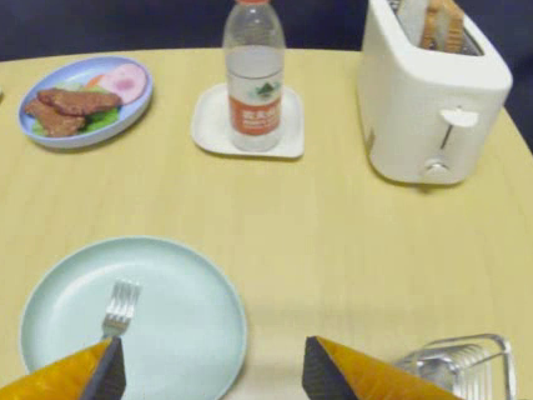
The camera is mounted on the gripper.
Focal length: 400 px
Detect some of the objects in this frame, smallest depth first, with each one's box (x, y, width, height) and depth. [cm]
silver fork: [102, 279, 39, 59]; 34.1 cm
white square plate: [191, 82, 114, 77]; 51.7 cm
brown meat: [37, 89, 84, 29]; 52.6 cm

